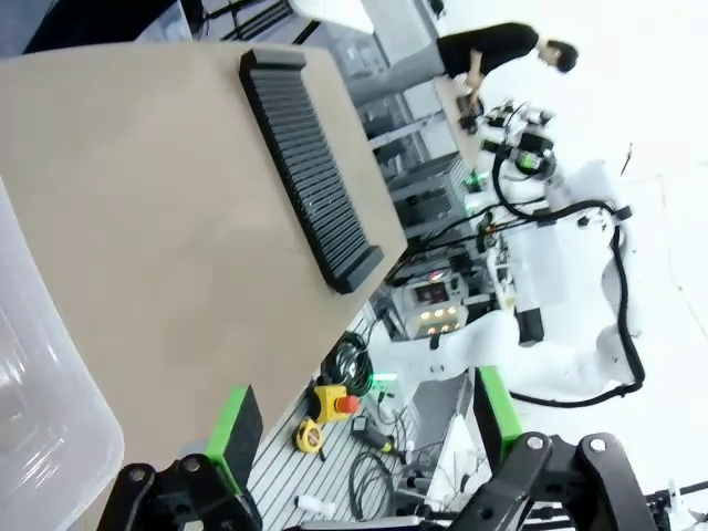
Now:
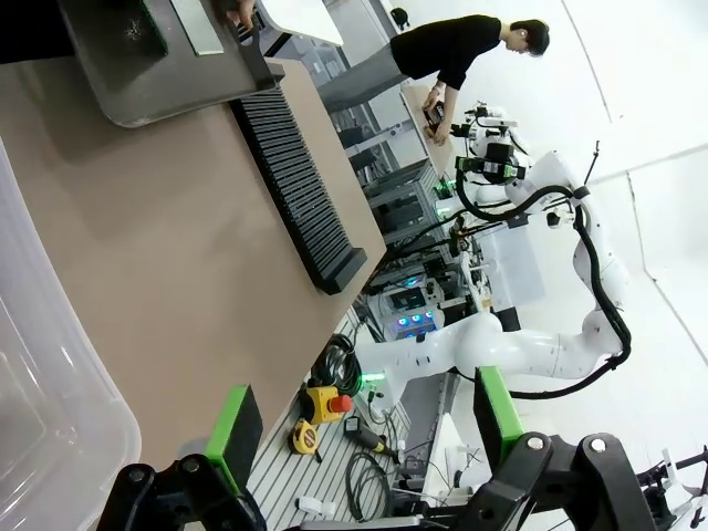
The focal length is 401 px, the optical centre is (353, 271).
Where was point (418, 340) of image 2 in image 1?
[432, 344]
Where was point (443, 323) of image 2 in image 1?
[465, 320]
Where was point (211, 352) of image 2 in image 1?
[210, 351]
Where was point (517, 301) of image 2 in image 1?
[541, 302]
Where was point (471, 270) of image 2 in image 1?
[497, 268]
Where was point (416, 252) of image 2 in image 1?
[443, 246]
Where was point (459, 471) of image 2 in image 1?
[467, 476]
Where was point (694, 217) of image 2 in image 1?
out of view
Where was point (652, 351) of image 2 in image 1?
[673, 361]
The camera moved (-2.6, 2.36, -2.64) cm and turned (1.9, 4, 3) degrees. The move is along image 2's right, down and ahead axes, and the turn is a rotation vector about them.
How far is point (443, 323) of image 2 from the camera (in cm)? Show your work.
Same point in image 1: (465, 320)
Lens distortion: small
Corrected for the turn = (465, 320) rotated by (-1.9, -4, -3) degrees = (438, 327)
Shift in x = 438 - 443 = -5 px, too small to triangulate
Depth by eye ~ 304.5 cm
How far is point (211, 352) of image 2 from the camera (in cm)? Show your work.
Same point in image 1: (210, 351)
Lens distortion: too large to triangulate
Depth by eye ~ 50.0 cm
